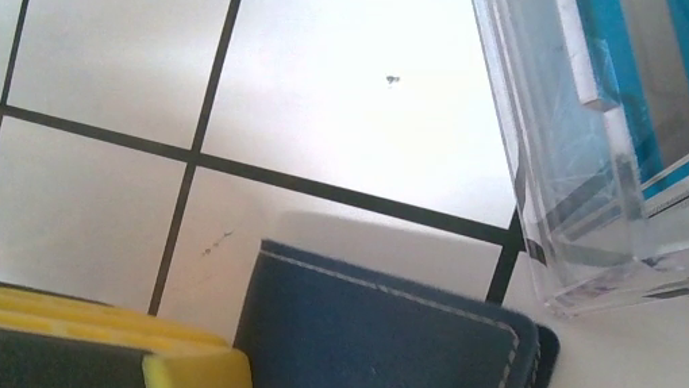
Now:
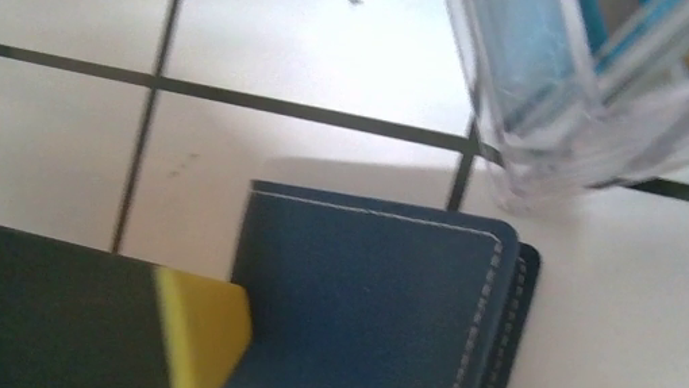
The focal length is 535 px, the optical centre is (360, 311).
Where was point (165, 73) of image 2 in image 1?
[204, 149]
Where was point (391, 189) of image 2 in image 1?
[425, 281]
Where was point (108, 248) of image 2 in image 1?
[143, 320]
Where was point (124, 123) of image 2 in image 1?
[163, 197]
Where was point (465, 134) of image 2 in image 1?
[506, 226]
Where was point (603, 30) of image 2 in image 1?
[656, 155]
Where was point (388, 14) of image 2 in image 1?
[427, 93]
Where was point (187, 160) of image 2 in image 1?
[220, 237]
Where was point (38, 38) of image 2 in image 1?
[90, 111]
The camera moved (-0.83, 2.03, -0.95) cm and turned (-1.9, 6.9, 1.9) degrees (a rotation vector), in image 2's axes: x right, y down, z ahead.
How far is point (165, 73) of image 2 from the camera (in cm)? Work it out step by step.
Same point in image 1: (204, 149)
Lens distortion: small
Without the rotation = (204, 149) rotated by (1.9, -6.9, -1.9) degrees = (123, 128)
Shift in y = 128 - 73 = 55 px
Pixels from centre = 128 - 311 = -183 px
Depth = (focal length * move down - pixels from centre * move ahead) / shift = (535 * 2.03 - (-183) * (-0.95)) / 55 = (1086.05 - 173.85) / 55 = 912.2 / 55 = 16.6 cm
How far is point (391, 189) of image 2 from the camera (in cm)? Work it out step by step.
Same point in image 1: (425, 281)
Lens distortion: small
Without the rotation = (425, 281) rotated by (1.9, -6.9, -1.9) degrees = (359, 262)
Shift in y = 262 - 189 = 73 px
Pixels from centre = 262 - 311 = -49 px
Depth = (focal length * move down - pixels from centre * move ahead) / shift = (535 * 2.03 - (-49) * (-0.95)) / 73 = (1086.05 - 46.55) / 73 = 1039.5 / 73 = 14.2 cm
